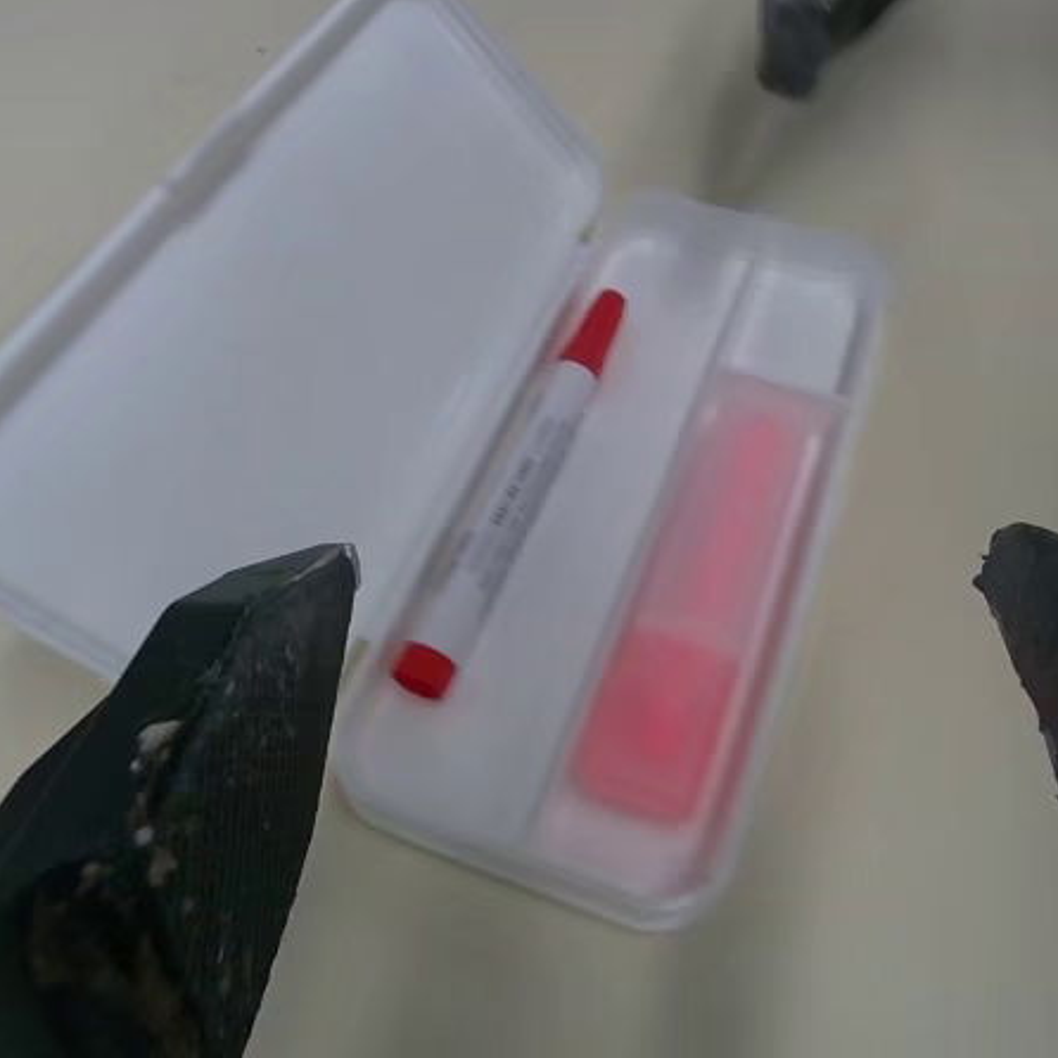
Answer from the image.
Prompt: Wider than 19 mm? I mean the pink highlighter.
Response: yes

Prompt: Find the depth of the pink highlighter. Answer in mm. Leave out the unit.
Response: 201

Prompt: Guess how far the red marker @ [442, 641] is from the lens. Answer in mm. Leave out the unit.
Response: 205

